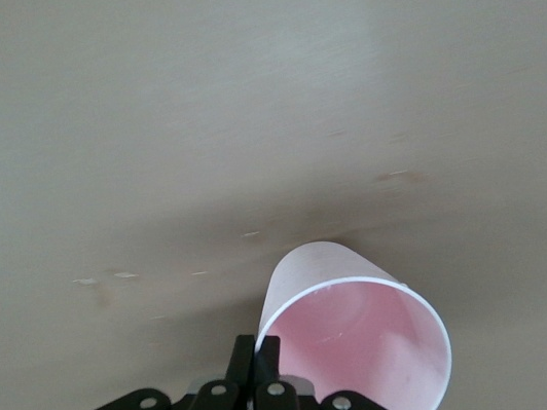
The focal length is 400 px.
Measured from the camera, is the spot at (298, 364) farther than the spot at (103, 365)? (yes/no)
=> no
How far is the spot at (81, 203) from me, looking through this camera? (in cm) Round it.
=> 24 cm
Looking at this photo, what's the depth of the spot at (289, 40)? (in cm) Round it.
=> 22 cm
depth of the spot at (434, 237)
(in cm) Round it.
=> 24 cm
i need the depth for the spot at (496, 232)
(in cm) Round it.
=> 23 cm
How far off is the spot at (350, 201) from whoever took this picture? (in cm) Round it.
=> 23 cm
